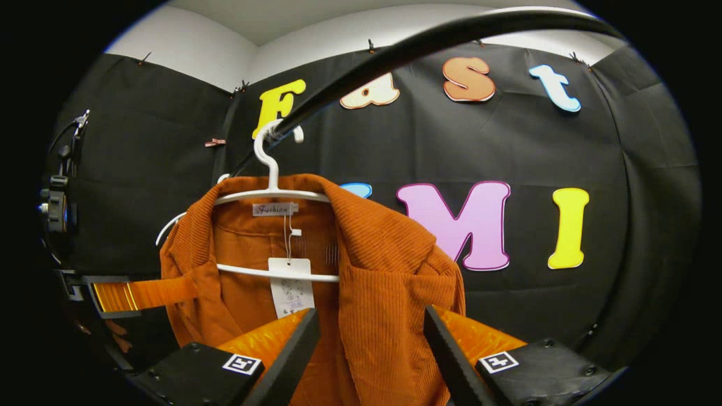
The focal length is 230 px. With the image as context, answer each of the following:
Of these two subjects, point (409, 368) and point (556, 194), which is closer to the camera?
point (409, 368)

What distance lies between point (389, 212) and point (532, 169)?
0.610 meters

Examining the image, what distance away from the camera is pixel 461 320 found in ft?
0.330

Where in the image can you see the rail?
(424, 40)

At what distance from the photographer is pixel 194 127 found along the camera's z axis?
0.794 meters

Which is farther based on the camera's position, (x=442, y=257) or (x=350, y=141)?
(x=350, y=141)

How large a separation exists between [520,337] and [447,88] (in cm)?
100.2

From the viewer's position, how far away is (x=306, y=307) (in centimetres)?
20.8

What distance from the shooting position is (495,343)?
69 mm

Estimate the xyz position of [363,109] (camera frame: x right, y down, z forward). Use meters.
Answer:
(0.006, -0.379, 0.733)

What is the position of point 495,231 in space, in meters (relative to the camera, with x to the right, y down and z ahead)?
(0.376, 0.088, 0.536)

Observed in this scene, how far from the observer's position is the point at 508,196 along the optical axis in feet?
1.764

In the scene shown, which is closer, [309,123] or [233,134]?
[309,123]

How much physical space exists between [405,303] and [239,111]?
1.232 metres

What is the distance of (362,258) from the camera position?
0.586 feet

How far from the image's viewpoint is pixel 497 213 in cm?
54.2

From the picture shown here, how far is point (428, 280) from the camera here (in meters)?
0.184

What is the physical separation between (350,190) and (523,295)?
2.167 feet
